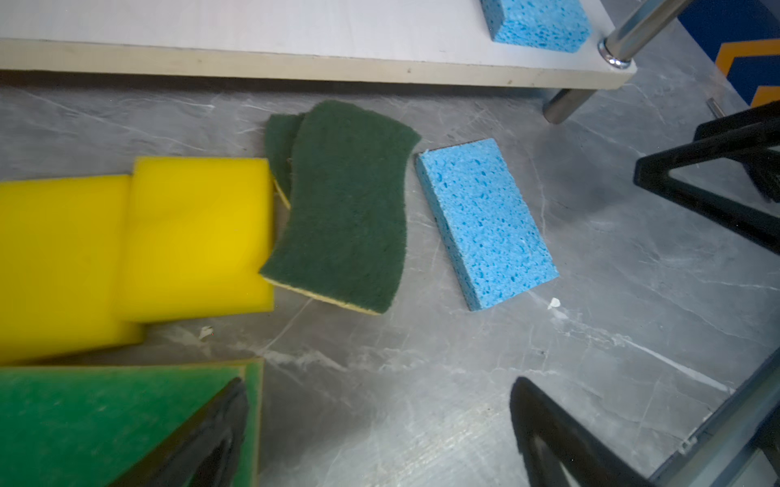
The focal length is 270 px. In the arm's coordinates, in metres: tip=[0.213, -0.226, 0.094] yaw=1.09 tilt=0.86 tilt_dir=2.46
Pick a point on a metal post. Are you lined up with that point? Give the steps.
Metal post: at (646, 17)
Going straight down, the gripper lands at: (346, 377)
Offset right in the image ≈ 0.196 m
Offset up in the image ≈ 0.225 m
Image right, in the arm's axes = (cos(yaw), sin(yaw)) = (cos(1.09), sin(1.09)) = (0.462, 0.887)
Image up, in the arm's axes = (-sin(yaw), cos(yaw)) = (-0.887, 0.462)
Move = offset right · image right + offset up · image up = 0.196 · (0.462, 0.887) + 0.225 · (-0.887, 0.462) = (-0.109, 0.278) m
Goal = tip + move = (0.213, -0.226) + (-0.109, 0.278) = (0.104, 0.052) m
Distance to move = √((-0.109)² + 0.278²) = 0.299 m
Lined up (within 0.02 m)? 0.299 ≥ 0.02, so no
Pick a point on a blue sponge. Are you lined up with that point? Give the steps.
Blue sponge: at (502, 261)
Going straight down, the gripper lands at: (346, 377)
Offset right in the image ≈ 0.111 m
Offset up in the image ≈ 0.073 m
Image right, in the arm's axes = (cos(yaw), sin(yaw)) = (cos(1.09), sin(1.09)) = (0.462, 0.887)
Image up, in the arm's axes = (-sin(yaw), cos(yaw)) = (-0.887, 0.462)
Move = offset right · image right + offset up · image up = 0.111 · (0.462, 0.887) + 0.073 · (-0.887, 0.462) = (-0.013, 0.132) m
Goal = tip + move = (0.213, -0.226) + (-0.013, 0.132) = (0.200, -0.094) m
Distance to move = √((-0.013)² + 0.132²) = 0.133 m
Lined up (within 0.02 m)? 0.133 ≥ 0.02, so no
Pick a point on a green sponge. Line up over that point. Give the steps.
Green sponge: at (339, 252)
Going straight down, the gripper lands at: (346, 377)
Offset right in the image ≈ -0.013 m
Offset up in the image ≈ 0.059 m
Image right, in the arm's axes = (cos(yaw), sin(yaw)) = (cos(1.09), sin(1.09)) = (0.462, 0.887)
Image up, in the arm's axes = (-sin(yaw), cos(yaw)) = (-0.887, 0.462)
Move = offset right · image right + offset up · image up = -0.013 · (0.462, 0.887) + 0.059 · (-0.887, 0.462) = (-0.058, 0.016) m
Goal = tip + move = (0.213, -0.226) + (-0.058, 0.016) = (0.155, -0.210) m
Distance to move = √((-0.058)² + 0.016²) = 0.060 m
Already lined up (within 0.02 m)? 0.060 ≥ 0.02, so no
